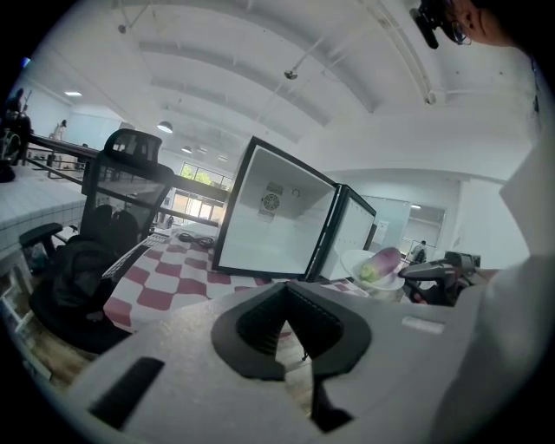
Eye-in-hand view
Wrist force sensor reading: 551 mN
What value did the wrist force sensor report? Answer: 551 mN
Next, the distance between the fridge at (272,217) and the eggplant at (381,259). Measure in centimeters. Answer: 57.2cm
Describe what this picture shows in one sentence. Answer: A gripper's-eye view of a bright indoor workspace shows an open mini fridge on a checkered tablecloth, with a purple vegetable in a white bowl to the right and a black office chair to the left.
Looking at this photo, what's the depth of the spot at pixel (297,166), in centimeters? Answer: 47.0cm
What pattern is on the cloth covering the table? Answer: A checkered pattern
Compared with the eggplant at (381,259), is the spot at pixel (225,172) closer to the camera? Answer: no
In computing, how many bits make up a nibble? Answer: Four bits
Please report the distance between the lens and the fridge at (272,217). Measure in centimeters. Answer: 71.8cm
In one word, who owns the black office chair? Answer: Unknown
